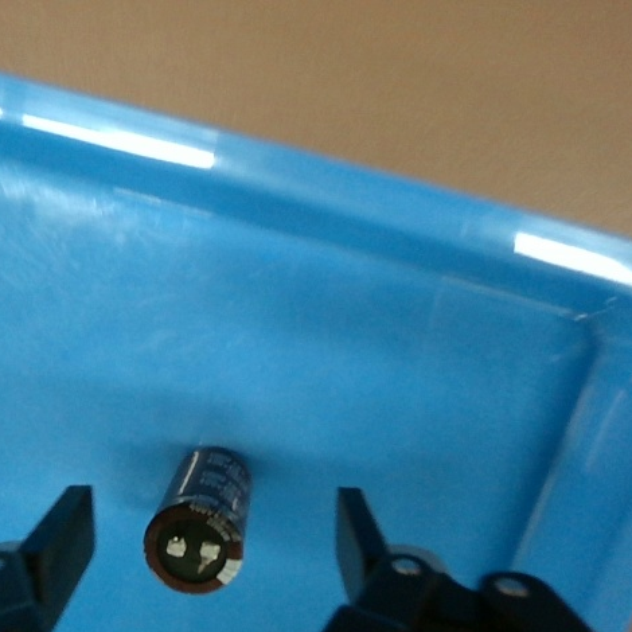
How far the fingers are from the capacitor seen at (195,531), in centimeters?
1.3 centimeters
